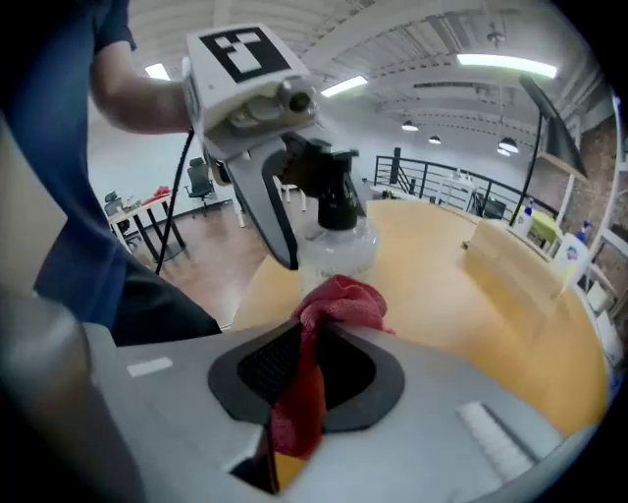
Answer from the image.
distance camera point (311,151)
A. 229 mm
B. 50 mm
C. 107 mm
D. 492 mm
C.
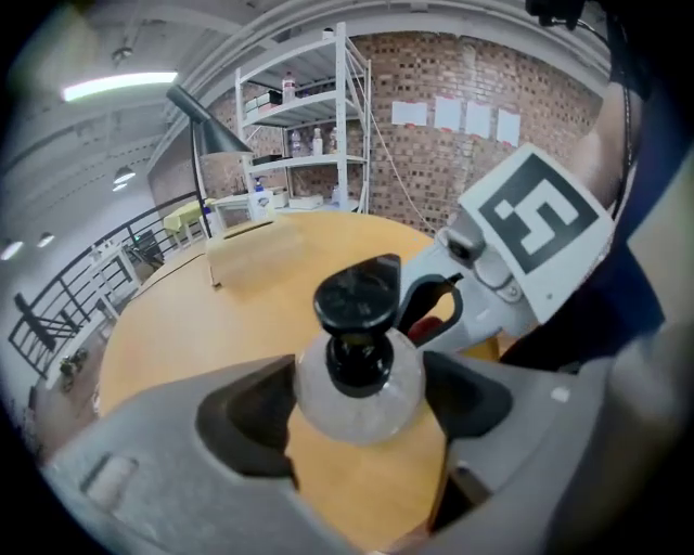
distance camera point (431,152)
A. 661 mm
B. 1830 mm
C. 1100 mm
C.
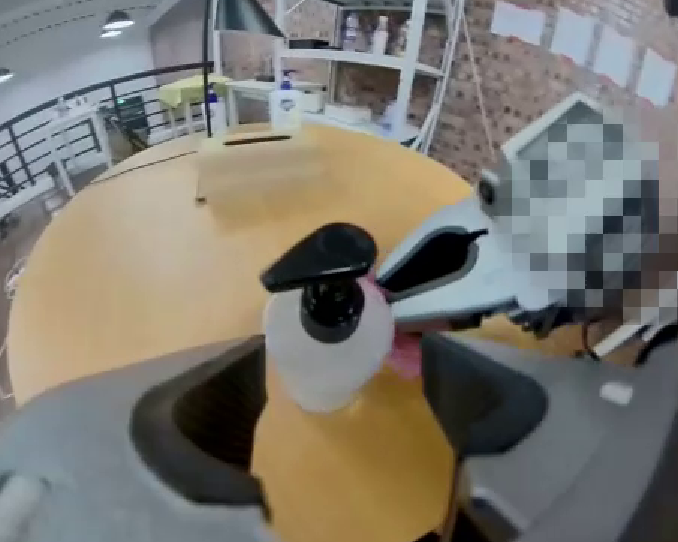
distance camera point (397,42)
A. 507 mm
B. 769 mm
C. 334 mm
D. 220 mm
B.
